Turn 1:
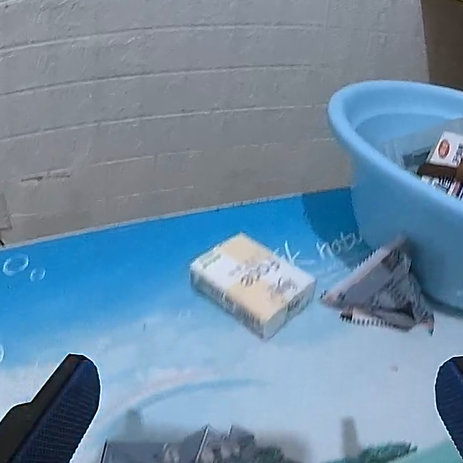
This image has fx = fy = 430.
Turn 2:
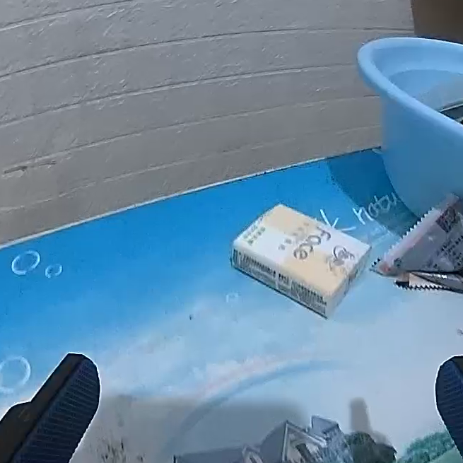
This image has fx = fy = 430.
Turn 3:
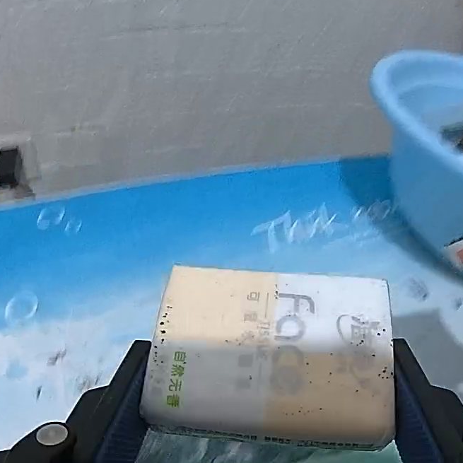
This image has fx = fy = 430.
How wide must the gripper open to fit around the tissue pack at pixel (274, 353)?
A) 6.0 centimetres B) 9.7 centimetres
A) 6.0 centimetres
